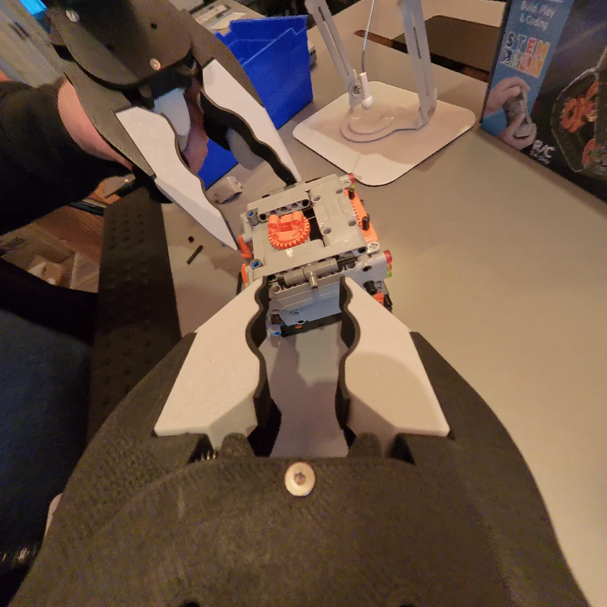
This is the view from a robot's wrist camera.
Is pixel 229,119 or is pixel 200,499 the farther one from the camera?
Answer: Pixel 229,119
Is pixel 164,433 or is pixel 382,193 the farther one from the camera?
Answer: Pixel 382,193
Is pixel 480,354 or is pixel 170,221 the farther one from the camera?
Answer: Pixel 170,221
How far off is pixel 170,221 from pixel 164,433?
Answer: 0.413 m
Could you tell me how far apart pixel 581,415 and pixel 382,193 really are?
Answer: 0.260 m
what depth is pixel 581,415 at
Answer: 0.162 m
